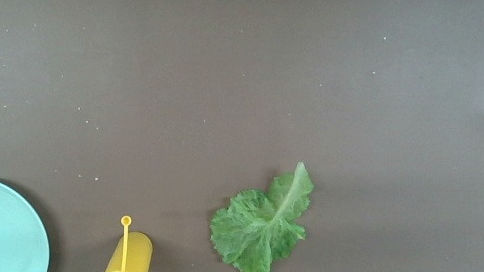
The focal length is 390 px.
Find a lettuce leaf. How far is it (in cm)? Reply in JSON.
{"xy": [261, 228], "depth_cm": 51.9}
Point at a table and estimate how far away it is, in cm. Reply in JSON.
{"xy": [191, 56], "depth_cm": 50.4}
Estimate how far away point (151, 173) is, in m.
0.523
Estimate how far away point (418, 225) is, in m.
0.542
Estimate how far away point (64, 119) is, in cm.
51.0
